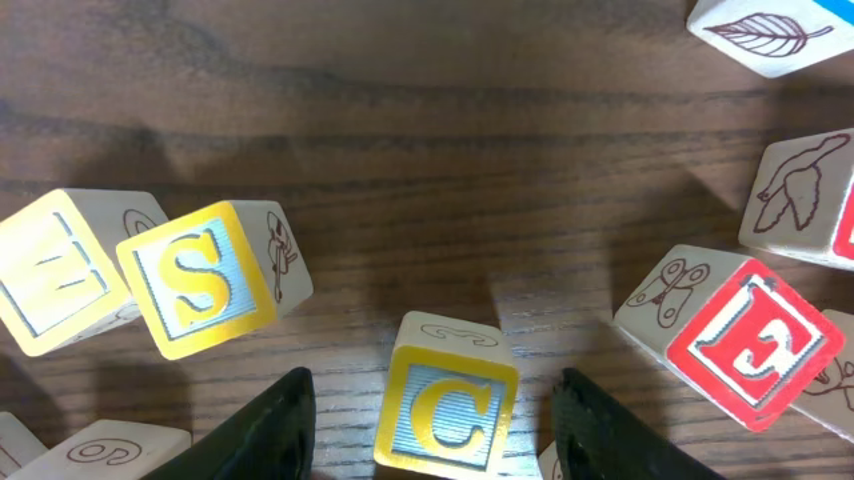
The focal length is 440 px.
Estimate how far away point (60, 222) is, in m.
0.097
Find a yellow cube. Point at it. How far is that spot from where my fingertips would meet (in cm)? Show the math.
Where the fingertips would meet: pixel (425, 394), depth ≈ 9.5 cm
Yellow cube: pixel (206, 292), depth ≈ 9.8 cm
Forward = object depth - fingertip depth = 9.8 - 9.5 = 0.3 cm
Right of the fingertips ≈ -5.0 cm
Down from the fingertips ≈ -2.2 cm
Straight-line distance = √(forward² + right² + down²) = √(0.3² + (-5.0)² + (-2.2)²) = 5.5 cm
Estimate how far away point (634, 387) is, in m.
0.128
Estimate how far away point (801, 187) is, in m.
0.104
